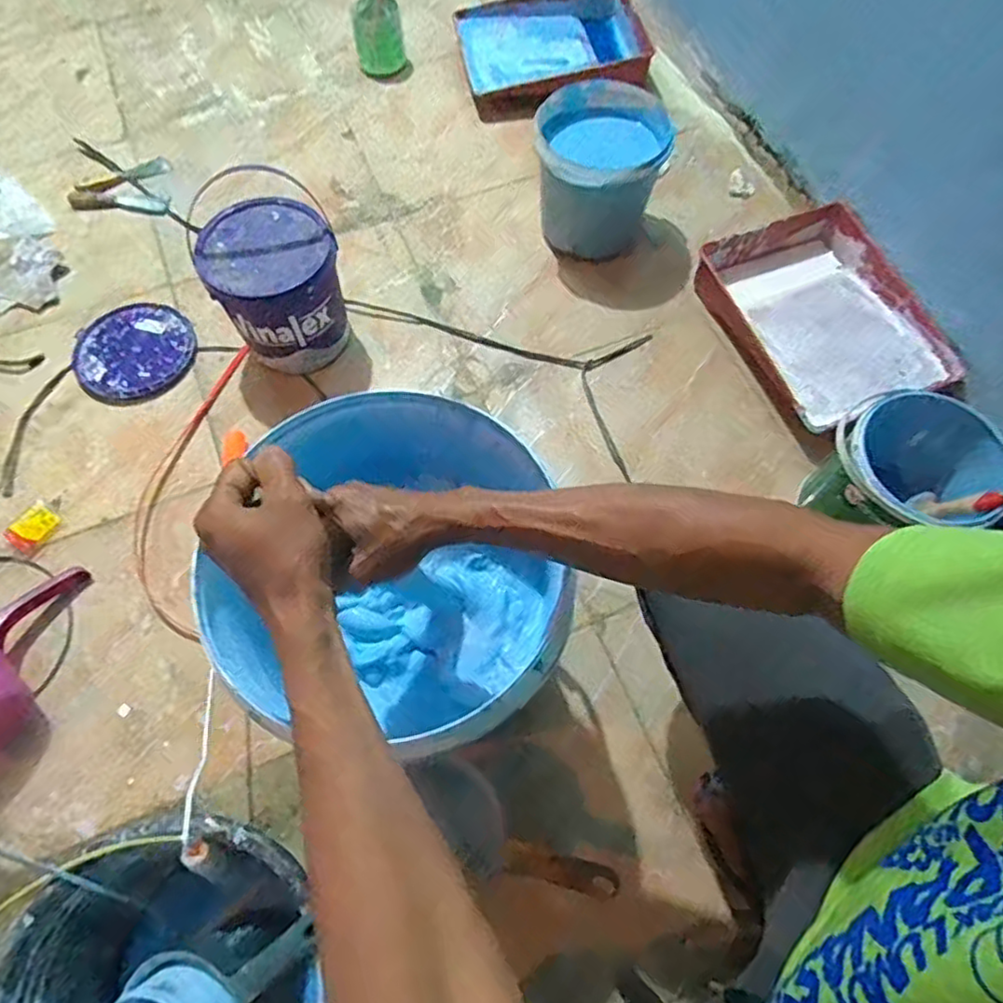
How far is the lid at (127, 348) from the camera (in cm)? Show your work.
Opposite edges: (71, 353), (197, 353)
Physical size ≈ 20.5 cm
Size in pixels = 197 - 71 = 126 px
Focal length ≈ 640 px
Distance from the camera = focal length · physical size / size in pixels = 640 · 20.5 / 126 = 104.1 cm
